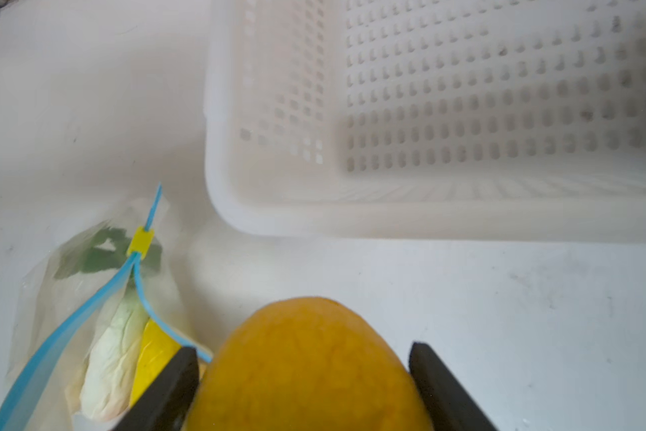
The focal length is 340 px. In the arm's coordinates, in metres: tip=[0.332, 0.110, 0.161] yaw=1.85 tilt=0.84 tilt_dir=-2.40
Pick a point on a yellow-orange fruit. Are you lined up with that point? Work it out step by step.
Yellow-orange fruit: at (304, 412)
Where the gripper would land if lowered straight down: (299, 364)
Offset right in the picture ≈ 0.013 m
Offset up in the picture ≈ -0.002 m
Picture right, in the arm's axes = (cos(yaw), sin(yaw)) = (cos(1.85), sin(1.85)) = (-0.276, 0.961)
Picture up, in the arm's axes = (-sin(yaw), cos(yaw)) = (-0.961, -0.276)
Move = offset right × picture right + offset up × picture up = 0.013 × (-0.276, 0.961) + (-0.002) × (-0.961, -0.276) = (-0.002, 0.013) m
Target = tip + move = (0.332, 0.110) + (-0.002, 0.013) = (0.330, 0.123) m
Length of the move = √((-0.002)² + 0.013²) = 0.013 m
Lined up (within 0.02 m)? 0.013 < 0.02, so yes
